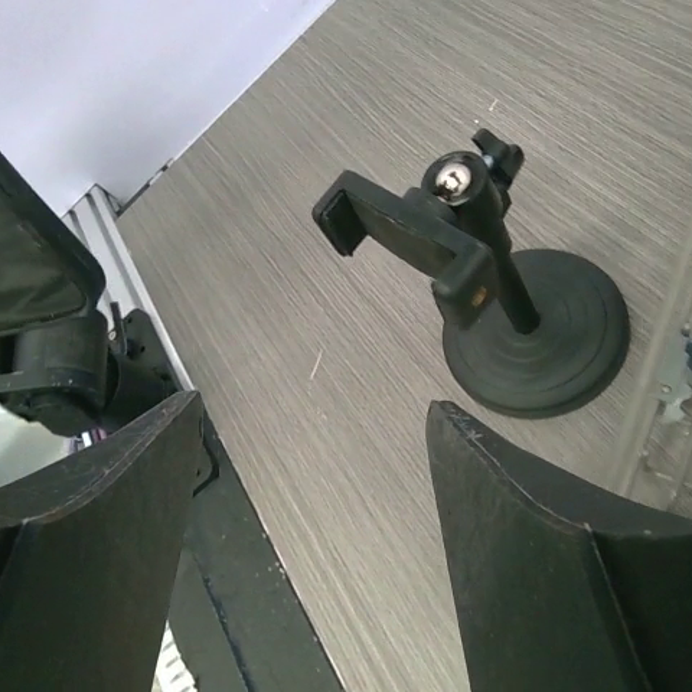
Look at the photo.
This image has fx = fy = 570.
**How much lateral travel brings the tool tip in line with the phone stand at pixel 535,348? A rough figure will do. Spell it out.**
right by thirteen centimetres

**How far is it, along the gripper's heading, from the fingertips to the phone stand at pixel 535,348? A rough figure will do. Spell it out.**
fourteen centimetres

